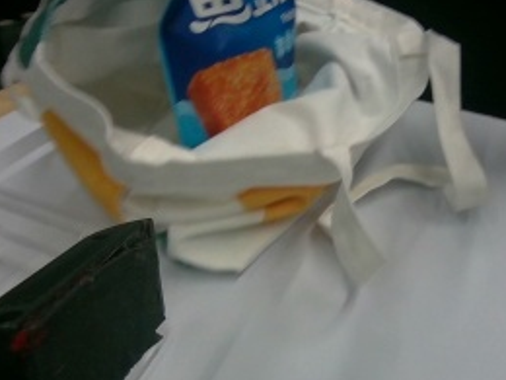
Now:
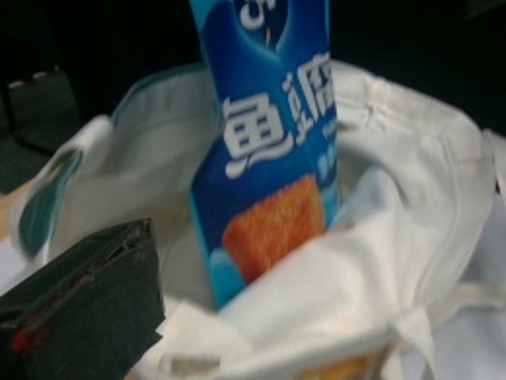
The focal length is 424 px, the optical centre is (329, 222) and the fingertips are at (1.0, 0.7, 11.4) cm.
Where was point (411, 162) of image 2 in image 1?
[362, 58]
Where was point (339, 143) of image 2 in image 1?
[301, 40]
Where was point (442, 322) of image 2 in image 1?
[376, 187]
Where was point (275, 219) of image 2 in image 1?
[234, 81]
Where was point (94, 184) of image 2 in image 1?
[79, 30]
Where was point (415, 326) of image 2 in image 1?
[337, 153]
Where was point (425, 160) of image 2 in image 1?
[374, 57]
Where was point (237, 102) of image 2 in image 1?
out of view
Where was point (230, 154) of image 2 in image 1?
[195, 14]
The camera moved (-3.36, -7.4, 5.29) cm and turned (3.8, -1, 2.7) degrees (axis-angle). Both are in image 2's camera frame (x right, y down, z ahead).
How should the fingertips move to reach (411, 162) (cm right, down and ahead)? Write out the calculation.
In image 1: (362, 58)
Lens distortion: small
With the camera's turn undone = (362, 58) rotated by (-3.8, 1, -2.7) degrees = (362, 88)
Shift in y = 88 - 162 = -74 px
Pixels from centre = 88 - 222 = -134 px
Depth = (focal length * move down - pixels from centre * move ahead) / shift = (424 * (-7.4) - (-134) * 5.29) / (-74) = (-3137.6 - (-708.86)) / (-74) = -2428.74 / (-74) = 32.8 cm
Right of the camera = (x - centre x) * depth / focal length = (411 - 329) * 32.8 / 424 = 6.3 cm
Down from the camera = (y - centre y) * depth / focal length = (162 - 222) * 32.8 / 424 = -4.6 cm
Offset = (right, down, depth) - fingertips = (6.3, -4.6, 32.8) - (1.0, 0.7, 11.4) = (5.3, -5.3, 21.4) cm
Between the fingers? no
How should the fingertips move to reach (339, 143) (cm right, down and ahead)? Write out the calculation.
In image 1: (301, 40)
Lens distortion: small
With the camera's turn undone = (301, 40) rotated by (-3.8, 1, -2.7) degrees = (301, 74)
Shift in y = 74 - 143 = -69 px
Pixels from centre = 74 - 222 = -148 px
Depth = (focal length * move down - pixels from centre * move ahead) / shift = (424 * (-7.4) - (-148) * 5.29) / (-69) = (-3137.6 - (-782.92)) / (-69) = -2354.68 / (-69) = 34.1 cm
Right of the camera = (x - centre x) * depth / focal length = (339 - 329) * 34.1 / 424 = 0.8 cm
Down from the camera = (y - centre y) * depth / focal length = (143 - 222) * 34.1 / 424 = -6.4 cm
Offset = (right, down, depth) - fingertips = (0.8, -6.4, 34.1) - (1.0, 0.7, 11.4) = (-0.2, -7.1, 22.7) cm
Between the fingers? no
